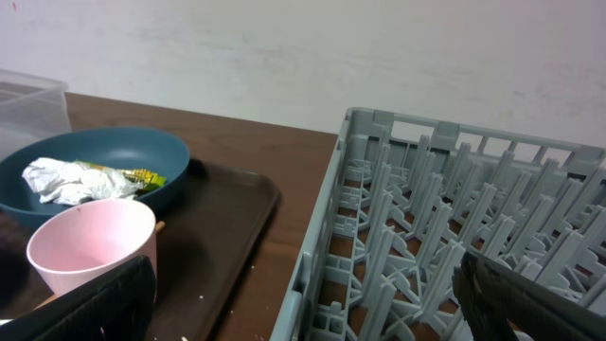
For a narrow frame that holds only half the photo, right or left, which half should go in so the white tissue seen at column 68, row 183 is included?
left
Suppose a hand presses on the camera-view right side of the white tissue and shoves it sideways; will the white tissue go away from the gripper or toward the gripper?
away from the gripper
